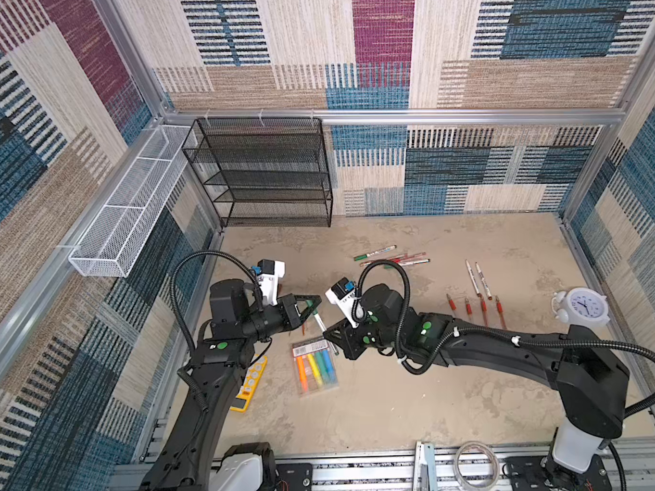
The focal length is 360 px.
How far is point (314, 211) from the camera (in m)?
1.24
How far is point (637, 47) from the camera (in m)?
0.85
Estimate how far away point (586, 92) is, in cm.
93.6
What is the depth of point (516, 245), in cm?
114.9
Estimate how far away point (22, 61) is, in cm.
58.8
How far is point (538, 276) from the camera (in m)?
1.07
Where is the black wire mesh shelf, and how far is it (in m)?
(256, 172), 1.113 m
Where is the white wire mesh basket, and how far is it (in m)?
(113, 241), 0.719 m
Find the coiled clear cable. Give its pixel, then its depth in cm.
(480, 444), 77.9 cm
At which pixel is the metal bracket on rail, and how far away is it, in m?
(424, 480), 0.733 m
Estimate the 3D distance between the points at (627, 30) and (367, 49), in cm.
58.9
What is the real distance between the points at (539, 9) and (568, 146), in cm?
41.1
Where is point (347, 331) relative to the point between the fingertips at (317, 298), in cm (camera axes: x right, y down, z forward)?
7.5, 4.8, -10.0
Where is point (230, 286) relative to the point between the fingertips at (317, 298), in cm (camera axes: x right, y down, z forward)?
-12.2, -4.0, -15.6
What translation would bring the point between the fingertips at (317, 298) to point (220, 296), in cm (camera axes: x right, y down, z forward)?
-12.7, -2.6, -18.7
